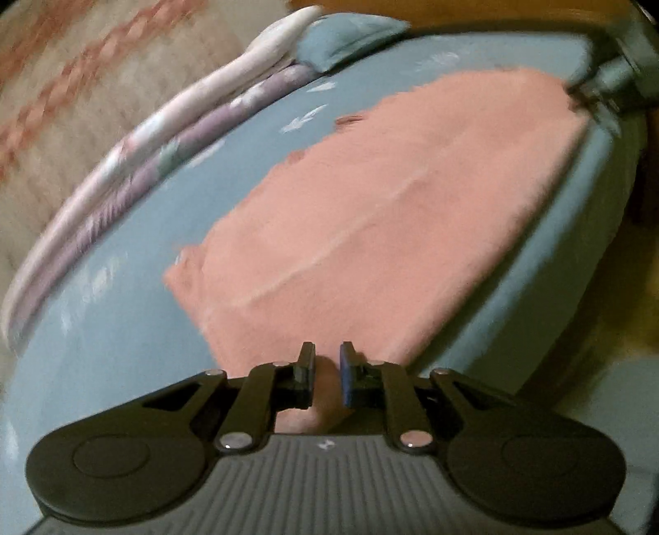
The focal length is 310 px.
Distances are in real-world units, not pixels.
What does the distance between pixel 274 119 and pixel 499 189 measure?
0.662 m

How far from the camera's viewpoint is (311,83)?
865mm

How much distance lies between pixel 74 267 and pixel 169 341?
86.4 centimetres

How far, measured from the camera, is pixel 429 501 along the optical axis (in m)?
0.043

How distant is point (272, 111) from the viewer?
79.0cm

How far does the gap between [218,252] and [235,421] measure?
0.735 feet

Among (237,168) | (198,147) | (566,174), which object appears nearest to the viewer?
(566,174)

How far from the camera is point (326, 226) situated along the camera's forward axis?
22.3cm

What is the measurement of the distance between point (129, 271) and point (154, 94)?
215.8 cm

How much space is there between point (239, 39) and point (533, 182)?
2.667 metres

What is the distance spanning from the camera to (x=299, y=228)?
23.6 cm

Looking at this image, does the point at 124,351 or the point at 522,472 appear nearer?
the point at 522,472

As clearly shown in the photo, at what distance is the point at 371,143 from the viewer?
28.8 centimetres

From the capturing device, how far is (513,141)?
20.6 centimetres

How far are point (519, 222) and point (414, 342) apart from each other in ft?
0.336

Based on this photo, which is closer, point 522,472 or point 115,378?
point 522,472

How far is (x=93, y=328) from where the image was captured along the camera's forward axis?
1.257 feet

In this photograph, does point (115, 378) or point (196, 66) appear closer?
point (115, 378)

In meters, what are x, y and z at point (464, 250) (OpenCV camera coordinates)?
(0.078, -0.016, 0.161)

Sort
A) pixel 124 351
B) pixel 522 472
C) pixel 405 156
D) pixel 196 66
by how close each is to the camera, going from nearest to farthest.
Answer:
pixel 522 472 < pixel 405 156 < pixel 124 351 < pixel 196 66

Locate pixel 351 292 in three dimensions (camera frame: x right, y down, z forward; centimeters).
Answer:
(1.4, 0.8, 17.4)

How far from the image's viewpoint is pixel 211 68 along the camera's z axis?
1886mm

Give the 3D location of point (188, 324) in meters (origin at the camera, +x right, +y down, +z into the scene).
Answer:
(-0.131, 0.043, 0.267)
